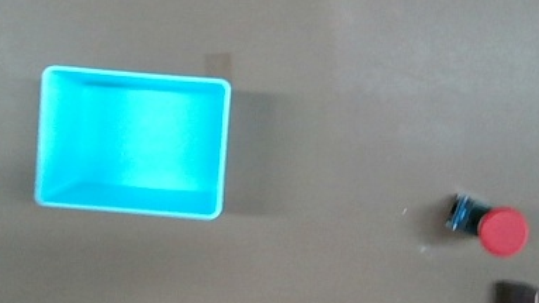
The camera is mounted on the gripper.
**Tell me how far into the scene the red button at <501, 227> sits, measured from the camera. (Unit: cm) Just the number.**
41.7

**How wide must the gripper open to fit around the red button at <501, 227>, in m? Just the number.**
0.038

